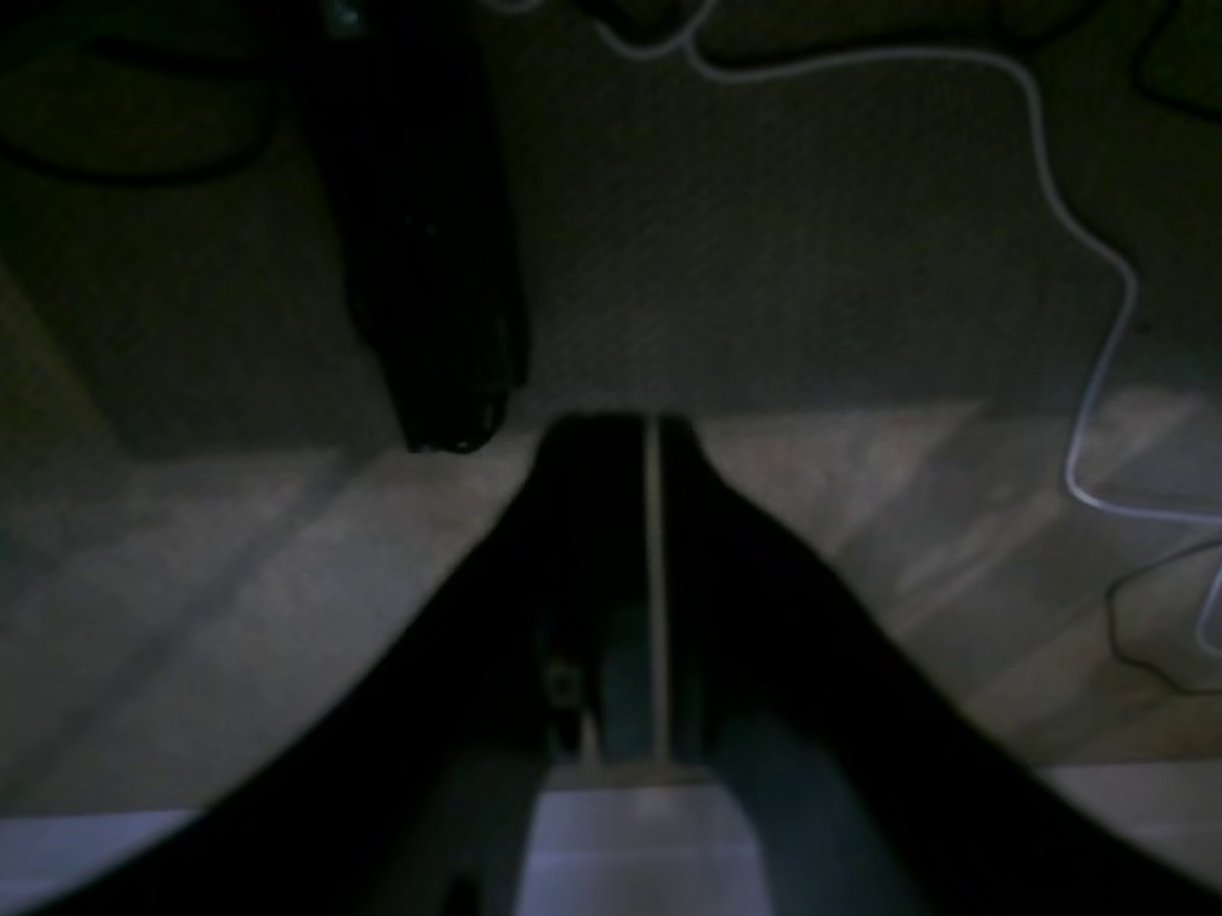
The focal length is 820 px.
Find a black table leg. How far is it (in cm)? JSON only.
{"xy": [430, 223], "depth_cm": 53.0}
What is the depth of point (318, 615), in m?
0.85
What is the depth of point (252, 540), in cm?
77.5
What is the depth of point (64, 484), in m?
0.72
